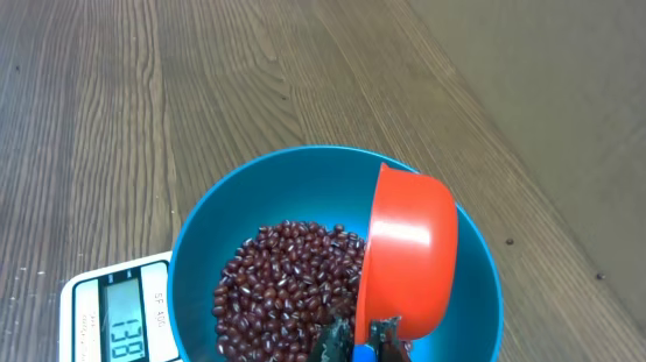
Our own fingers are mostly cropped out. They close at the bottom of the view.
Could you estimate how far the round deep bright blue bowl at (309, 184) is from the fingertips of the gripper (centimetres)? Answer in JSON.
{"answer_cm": 16.9}
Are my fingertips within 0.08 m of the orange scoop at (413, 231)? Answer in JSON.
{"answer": true}
